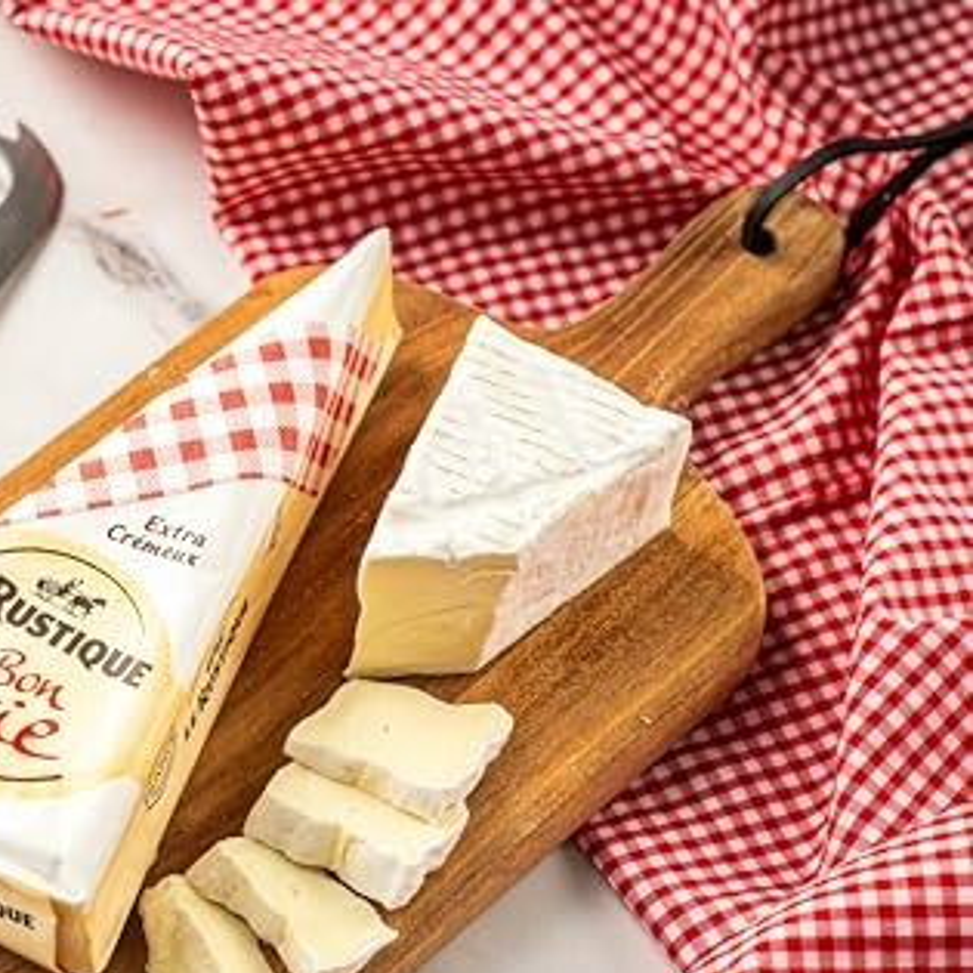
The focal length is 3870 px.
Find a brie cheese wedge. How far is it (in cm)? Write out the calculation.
Position in the image: (511, 508)
Edge pixels: (359, 674), (616, 387)
Apparent size = √((616 − 359)² + (674 − 387)²) = 385 px
Real size ≈ 8.7 cm
Distance from the camera = focal length × real size / apparent size = 3870 × 8.7 / 385 = 87.5 cm
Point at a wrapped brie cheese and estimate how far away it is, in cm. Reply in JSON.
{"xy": [81, 640], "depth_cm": 84.5}
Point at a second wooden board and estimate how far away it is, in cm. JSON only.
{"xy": [298, 656], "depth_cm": 89.1}
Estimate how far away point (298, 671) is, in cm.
88.8
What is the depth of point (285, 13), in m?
1.035
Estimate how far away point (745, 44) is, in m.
1.009
